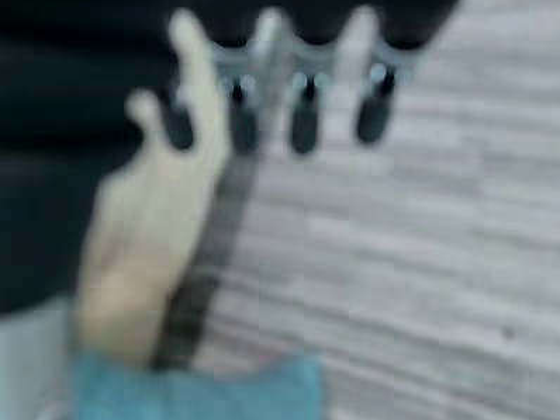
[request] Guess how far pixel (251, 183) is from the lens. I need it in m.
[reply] Looks like 0.758 m.
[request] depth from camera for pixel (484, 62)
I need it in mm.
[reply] Depth: 664 mm.
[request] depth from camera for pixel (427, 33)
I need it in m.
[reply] Its depth is about 0.098 m.
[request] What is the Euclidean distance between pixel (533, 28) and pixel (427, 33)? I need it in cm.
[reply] They're about 68.4 cm apart.
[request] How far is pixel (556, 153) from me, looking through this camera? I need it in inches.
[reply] Maybe 23.1 in.
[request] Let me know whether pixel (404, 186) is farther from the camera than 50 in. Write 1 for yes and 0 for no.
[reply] 0
